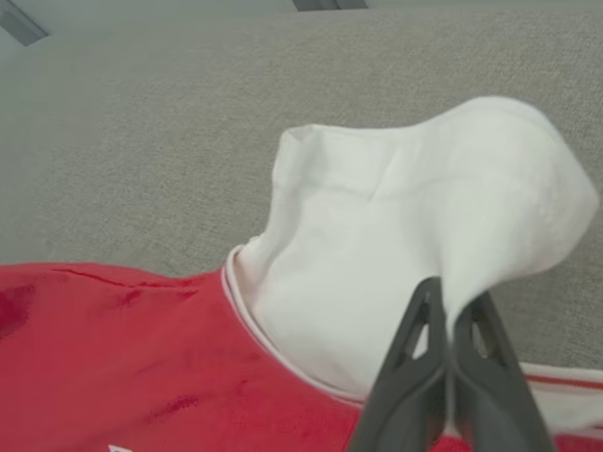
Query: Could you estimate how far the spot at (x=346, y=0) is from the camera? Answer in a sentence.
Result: The distance from the camera to the spot at (x=346, y=0) is 688 millimeters.
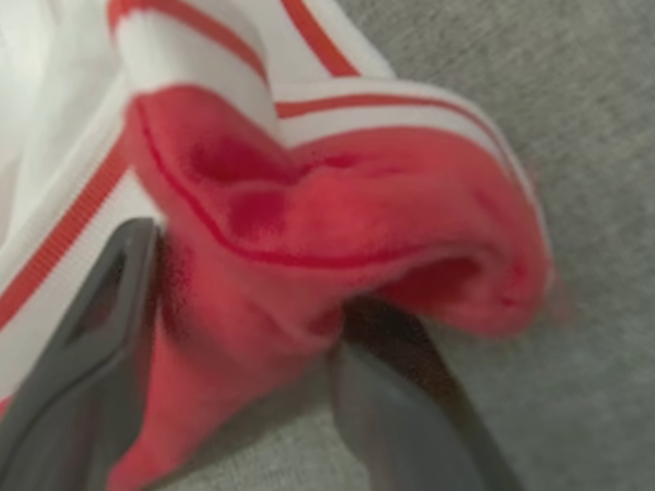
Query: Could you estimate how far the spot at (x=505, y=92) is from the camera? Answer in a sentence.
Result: The distance from the camera to the spot at (x=505, y=92) is 98 millimeters.
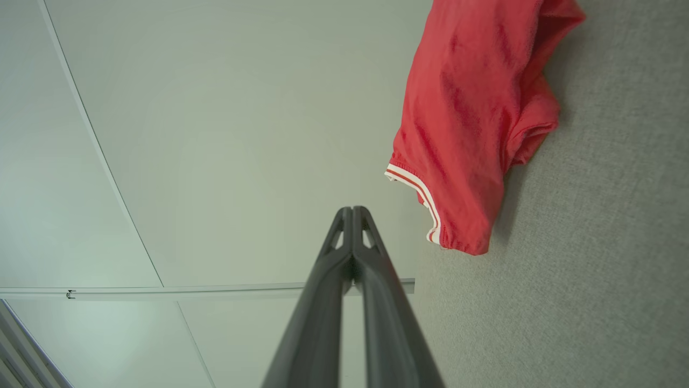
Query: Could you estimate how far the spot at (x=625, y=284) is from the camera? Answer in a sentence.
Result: The distance from the camera to the spot at (x=625, y=284) is 109 millimeters.
